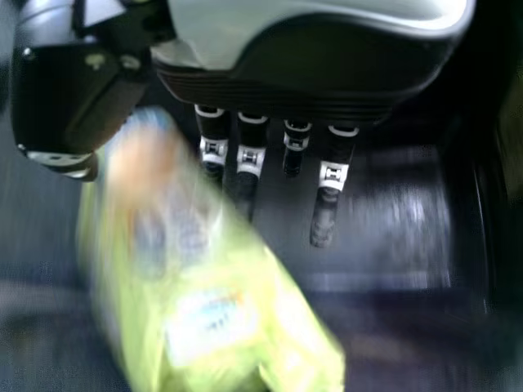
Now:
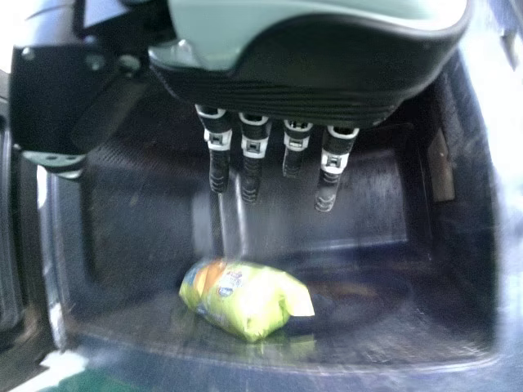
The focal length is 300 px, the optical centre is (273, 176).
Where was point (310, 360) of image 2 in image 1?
out of view
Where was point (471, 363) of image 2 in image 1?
out of view
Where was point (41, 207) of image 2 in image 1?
out of view
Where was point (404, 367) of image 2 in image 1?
out of view
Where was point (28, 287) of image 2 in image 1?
out of view
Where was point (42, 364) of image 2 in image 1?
out of view
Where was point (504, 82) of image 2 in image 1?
out of view
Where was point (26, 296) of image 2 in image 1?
out of view
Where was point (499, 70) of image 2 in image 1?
out of view
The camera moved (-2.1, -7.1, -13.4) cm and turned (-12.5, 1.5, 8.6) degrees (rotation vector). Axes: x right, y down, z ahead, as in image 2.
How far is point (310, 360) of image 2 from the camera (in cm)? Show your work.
In image 1: out of view, so can't triangulate
Depth ≈ 13.9 cm
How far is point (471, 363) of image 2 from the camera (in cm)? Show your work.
In image 1: out of view, so can't triangulate
Depth ≈ 9.9 cm
